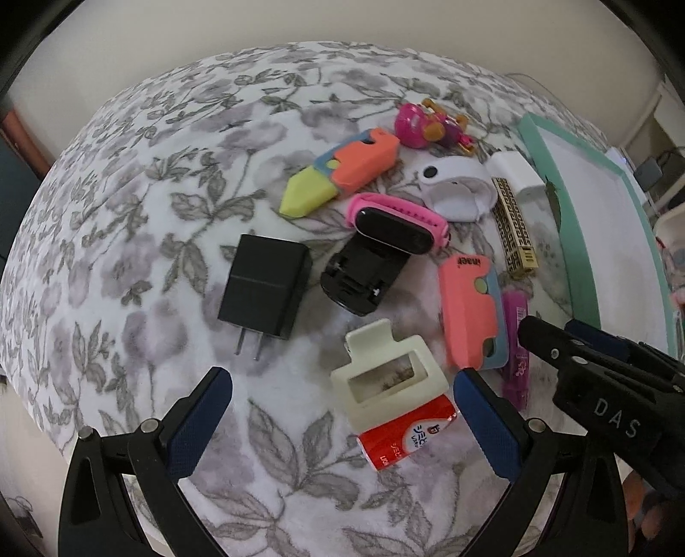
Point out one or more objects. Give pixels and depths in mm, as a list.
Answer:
- black charger (265,291): 135 mm
- pink toy (427,124): 177 mm
- red tube (406,435): 117 mm
- cream hair clip (387,375): 147 mm
- black clip (363,274): 135 mm

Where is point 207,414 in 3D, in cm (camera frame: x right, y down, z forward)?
(-5.0, 4.5, 8.3)

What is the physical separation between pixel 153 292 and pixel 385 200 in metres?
0.182

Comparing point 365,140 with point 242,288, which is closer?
point 242,288

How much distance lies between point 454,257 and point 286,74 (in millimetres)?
329

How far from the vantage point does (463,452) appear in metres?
0.129

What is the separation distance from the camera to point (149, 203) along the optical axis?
0.624 ft

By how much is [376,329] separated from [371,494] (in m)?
0.101

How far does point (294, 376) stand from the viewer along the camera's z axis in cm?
14.6

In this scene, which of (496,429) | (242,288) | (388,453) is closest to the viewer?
(496,429)

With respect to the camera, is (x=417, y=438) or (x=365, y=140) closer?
(x=417, y=438)

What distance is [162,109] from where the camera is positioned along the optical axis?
25.8 cm

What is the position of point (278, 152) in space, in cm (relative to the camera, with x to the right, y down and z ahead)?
(-5.5, -12.5, 20.3)

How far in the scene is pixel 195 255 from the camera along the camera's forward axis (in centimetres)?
17.2

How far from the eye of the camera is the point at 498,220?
0.176 meters

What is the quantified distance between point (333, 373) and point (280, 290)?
5.0 cm

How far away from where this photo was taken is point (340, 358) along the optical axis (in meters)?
0.150

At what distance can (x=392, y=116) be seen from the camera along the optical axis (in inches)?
8.70
